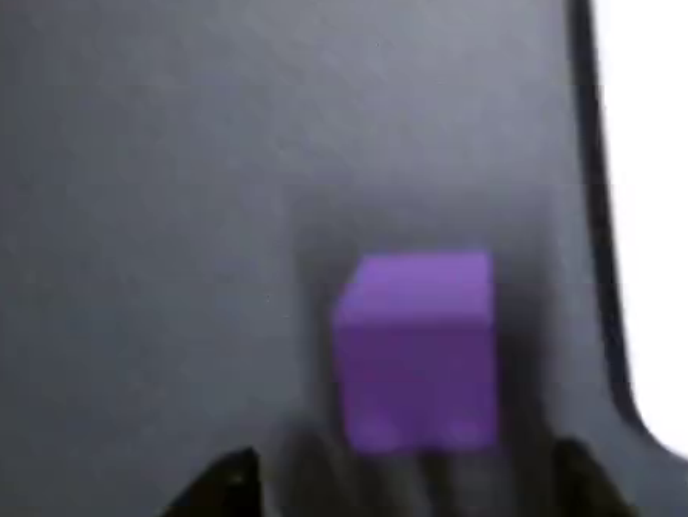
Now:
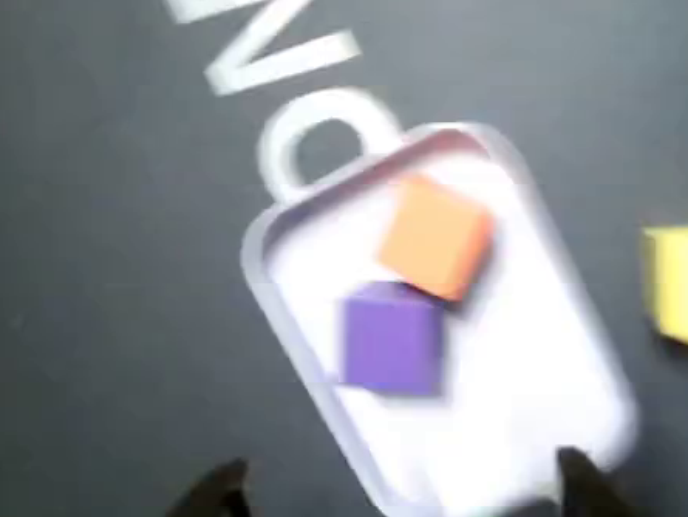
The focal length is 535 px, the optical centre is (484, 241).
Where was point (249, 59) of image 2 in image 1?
out of view
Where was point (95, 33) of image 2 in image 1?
out of view
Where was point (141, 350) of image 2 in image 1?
[302, 116]
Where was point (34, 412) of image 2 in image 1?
[59, 165]
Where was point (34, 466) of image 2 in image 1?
[37, 256]
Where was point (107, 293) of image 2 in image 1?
out of view
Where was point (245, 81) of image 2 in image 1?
out of view
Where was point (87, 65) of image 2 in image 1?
out of view
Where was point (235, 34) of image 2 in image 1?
out of view
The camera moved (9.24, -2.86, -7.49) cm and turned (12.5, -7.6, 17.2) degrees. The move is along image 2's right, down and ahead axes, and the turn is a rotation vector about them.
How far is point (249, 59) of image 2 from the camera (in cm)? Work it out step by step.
In image 1: out of view, so can't triangulate
Estimated depth ≈ 16.4 cm
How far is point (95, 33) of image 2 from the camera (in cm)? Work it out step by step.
In image 1: out of view, so can't triangulate
Estimated depth ≈ 16.7 cm
